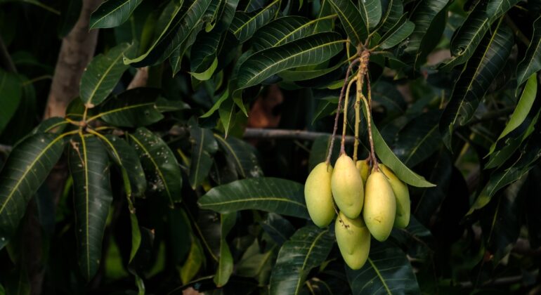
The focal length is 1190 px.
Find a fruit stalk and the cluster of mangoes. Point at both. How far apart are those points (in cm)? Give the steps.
Fruit stalk: at (338, 111), depth ≈ 160.8 cm
Cluster of mangoes: at (356, 204), depth ≈ 155.7 cm
Gap in the image plane ≈ 12.6 cm
Depth gap = 160.8 − 155.7 = 5.1 cm
Distance = √(gap in the image plane² + depth gap²) = √(12.6² + 5.1²) = 13.6 cm
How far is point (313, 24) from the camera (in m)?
1.826
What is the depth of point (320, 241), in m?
2.143
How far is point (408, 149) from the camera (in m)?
2.309
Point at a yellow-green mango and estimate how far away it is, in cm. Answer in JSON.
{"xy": [379, 206], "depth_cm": 154.7}
